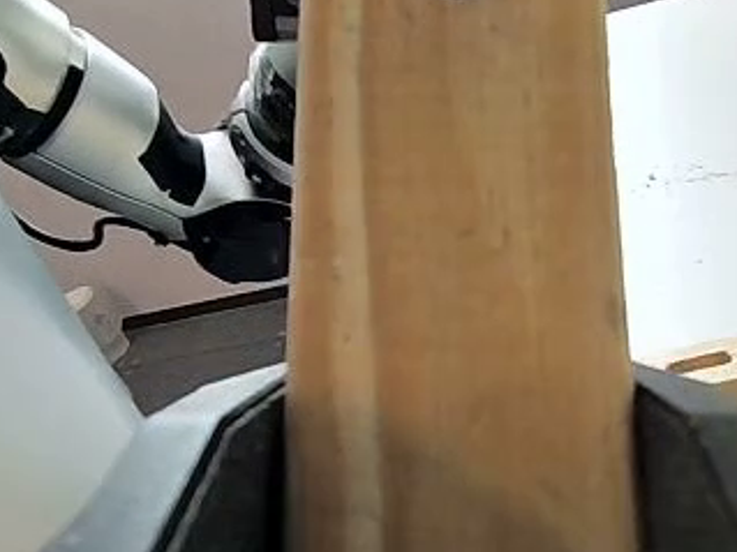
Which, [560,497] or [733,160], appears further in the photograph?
[733,160]

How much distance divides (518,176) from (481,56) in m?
0.018

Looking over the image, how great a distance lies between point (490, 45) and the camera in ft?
0.316

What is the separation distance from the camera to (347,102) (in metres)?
0.098

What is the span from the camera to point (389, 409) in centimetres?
8.2

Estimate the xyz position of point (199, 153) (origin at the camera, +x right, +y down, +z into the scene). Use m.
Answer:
(-0.097, -0.071, 0.446)

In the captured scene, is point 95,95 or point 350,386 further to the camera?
point 95,95

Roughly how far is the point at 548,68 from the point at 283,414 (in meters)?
0.057

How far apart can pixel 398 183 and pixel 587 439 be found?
1.59 inches

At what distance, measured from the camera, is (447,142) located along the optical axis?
0.093 metres

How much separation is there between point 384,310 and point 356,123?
0.026 m

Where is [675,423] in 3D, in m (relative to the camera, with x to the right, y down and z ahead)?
(0.033, 0.016, 0.070)

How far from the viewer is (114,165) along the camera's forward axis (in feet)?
1.356

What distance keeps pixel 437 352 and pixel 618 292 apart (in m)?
0.025

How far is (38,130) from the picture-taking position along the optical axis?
1.271 ft

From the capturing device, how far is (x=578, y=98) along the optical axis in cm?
9.3

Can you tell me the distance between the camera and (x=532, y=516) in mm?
75

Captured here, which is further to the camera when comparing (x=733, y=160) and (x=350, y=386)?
(x=733, y=160)

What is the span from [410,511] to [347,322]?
0.95 inches

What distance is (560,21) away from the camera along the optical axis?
0.096 metres

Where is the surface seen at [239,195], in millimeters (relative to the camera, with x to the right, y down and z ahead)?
(-76, -47, 449)
